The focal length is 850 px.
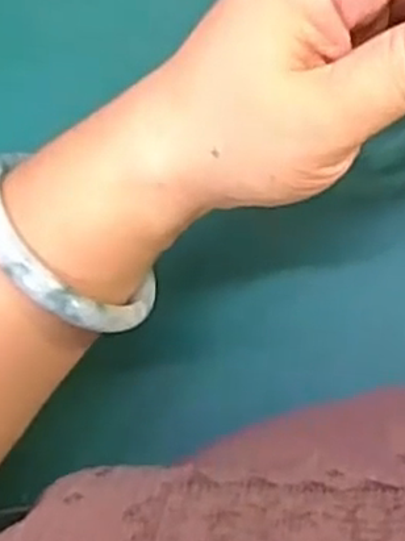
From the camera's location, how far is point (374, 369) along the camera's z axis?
34.8 cm

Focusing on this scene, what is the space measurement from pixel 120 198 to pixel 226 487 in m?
0.091

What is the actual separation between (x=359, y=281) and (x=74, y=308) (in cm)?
13.2

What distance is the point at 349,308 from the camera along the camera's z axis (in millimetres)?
349

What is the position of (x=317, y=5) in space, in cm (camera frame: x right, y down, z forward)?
(3.1, -6.9, 22.9)

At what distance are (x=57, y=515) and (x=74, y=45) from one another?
219 mm

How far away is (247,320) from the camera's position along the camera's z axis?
35.7cm

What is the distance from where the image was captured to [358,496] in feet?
0.807

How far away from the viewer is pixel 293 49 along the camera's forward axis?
0.761 ft

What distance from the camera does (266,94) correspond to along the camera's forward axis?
23.5 centimetres

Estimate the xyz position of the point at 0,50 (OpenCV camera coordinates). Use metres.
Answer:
(-0.087, -0.095, 0.398)

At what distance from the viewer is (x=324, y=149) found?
0.778 ft

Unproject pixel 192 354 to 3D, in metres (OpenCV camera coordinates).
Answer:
(-0.004, 0.036, 0.359)

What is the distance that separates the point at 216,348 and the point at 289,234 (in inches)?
2.23

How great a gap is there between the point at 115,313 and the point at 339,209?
0.376 feet

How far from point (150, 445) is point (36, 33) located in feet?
0.614

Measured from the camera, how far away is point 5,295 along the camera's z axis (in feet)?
0.880

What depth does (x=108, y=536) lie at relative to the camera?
0.235 metres
